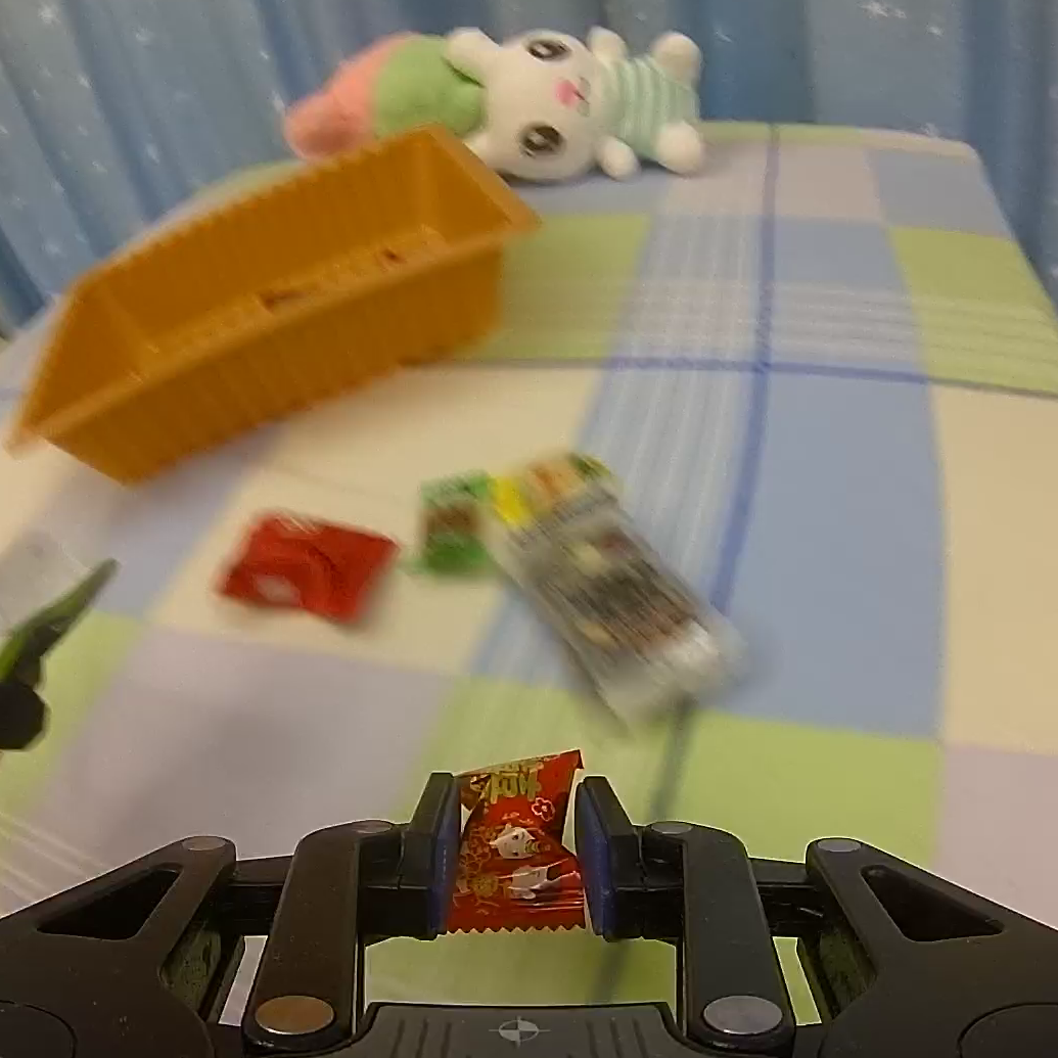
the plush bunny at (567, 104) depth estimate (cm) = 45
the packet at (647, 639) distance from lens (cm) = 21
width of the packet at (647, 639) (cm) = 4
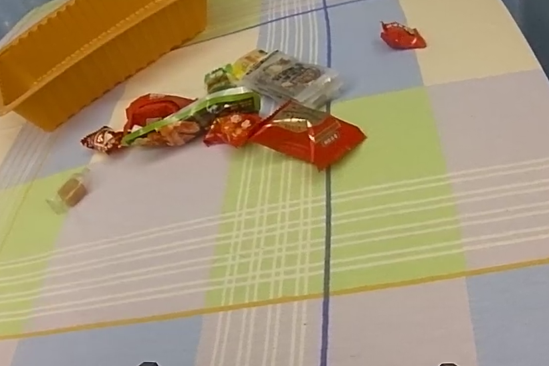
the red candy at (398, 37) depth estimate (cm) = 39
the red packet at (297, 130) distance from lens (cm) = 33
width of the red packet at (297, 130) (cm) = 4
